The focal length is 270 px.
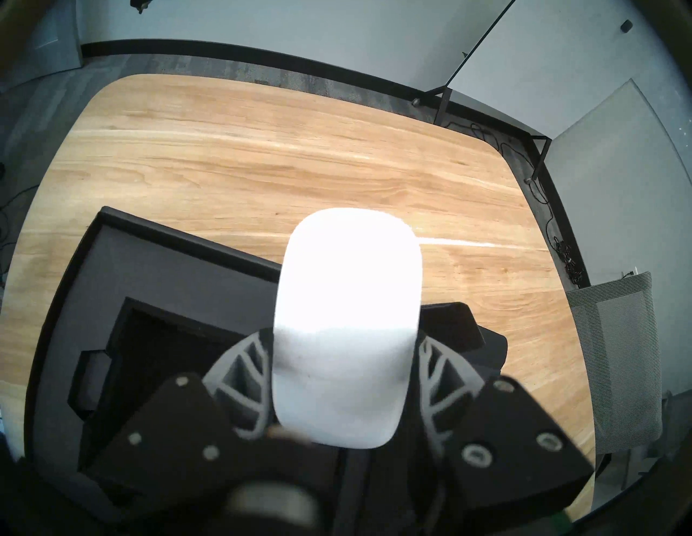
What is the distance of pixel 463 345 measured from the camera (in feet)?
0.936

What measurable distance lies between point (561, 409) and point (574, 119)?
2.282m

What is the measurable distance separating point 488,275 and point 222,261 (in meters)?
0.467

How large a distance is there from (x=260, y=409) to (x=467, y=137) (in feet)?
2.433

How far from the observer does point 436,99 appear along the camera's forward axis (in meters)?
1.827

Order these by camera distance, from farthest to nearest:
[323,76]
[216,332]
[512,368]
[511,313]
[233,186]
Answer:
[323,76]
[511,313]
[512,368]
[233,186]
[216,332]

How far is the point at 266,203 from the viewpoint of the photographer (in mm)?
371

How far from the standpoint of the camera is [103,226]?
160 mm

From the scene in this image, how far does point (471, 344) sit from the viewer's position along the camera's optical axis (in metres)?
0.280

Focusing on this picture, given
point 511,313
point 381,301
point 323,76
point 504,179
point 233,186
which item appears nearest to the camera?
point 381,301

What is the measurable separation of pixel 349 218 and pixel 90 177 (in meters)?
0.403

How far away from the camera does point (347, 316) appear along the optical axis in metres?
0.100

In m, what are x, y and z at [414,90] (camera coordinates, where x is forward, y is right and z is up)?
(1.749, 0.512, 1.211)

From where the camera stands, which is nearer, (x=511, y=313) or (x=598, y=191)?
(x=511, y=313)

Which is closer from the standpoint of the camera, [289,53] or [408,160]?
[408,160]

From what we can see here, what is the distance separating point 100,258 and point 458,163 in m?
0.632

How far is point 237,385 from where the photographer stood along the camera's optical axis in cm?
8.2

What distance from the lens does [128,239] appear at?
164mm

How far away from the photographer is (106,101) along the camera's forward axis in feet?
1.100

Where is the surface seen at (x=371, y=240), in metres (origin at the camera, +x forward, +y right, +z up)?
(0.104, 0.011, 0.008)

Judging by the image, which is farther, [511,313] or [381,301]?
[511,313]

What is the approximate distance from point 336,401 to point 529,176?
2662 mm

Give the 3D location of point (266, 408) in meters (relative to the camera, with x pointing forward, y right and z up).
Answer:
(0.070, -0.022, -0.042)
